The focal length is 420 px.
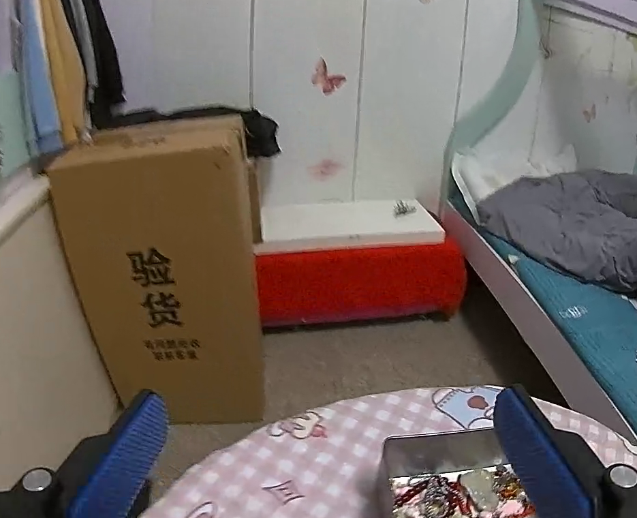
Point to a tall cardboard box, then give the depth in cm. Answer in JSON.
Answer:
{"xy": [158, 270], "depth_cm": 92.4}

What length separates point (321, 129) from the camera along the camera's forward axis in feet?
4.98

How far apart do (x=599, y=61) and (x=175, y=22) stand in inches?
69.35

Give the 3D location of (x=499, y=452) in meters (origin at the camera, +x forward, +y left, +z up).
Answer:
(0.311, -0.156, -0.166)

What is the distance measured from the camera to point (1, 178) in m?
0.73

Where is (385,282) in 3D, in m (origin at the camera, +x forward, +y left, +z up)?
(1.451, -0.232, -0.081)

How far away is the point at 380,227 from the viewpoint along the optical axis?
1.46 meters

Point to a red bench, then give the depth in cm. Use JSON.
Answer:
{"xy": [362, 277], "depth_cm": 142.5}

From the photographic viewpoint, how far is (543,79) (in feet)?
4.83

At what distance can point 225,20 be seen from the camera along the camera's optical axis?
4.160 feet

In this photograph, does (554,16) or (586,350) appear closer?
(586,350)

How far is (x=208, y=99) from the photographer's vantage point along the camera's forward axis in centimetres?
140.4

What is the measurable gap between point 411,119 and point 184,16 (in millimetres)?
927

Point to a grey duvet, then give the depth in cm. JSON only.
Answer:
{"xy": [635, 249], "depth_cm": 95.3}

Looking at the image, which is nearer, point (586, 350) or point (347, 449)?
point (347, 449)

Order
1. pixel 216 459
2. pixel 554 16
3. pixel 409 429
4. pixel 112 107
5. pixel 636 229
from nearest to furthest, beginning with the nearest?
1. pixel 216 459
2. pixel 409 429
3. pixel 636 229
4. pixel 112 107
5. pixel 554 16

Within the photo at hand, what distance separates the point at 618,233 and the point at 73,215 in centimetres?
148.4

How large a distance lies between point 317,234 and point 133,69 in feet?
2.82

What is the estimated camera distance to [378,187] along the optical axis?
165.9 centimetres

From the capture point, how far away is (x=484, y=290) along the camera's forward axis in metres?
1.71
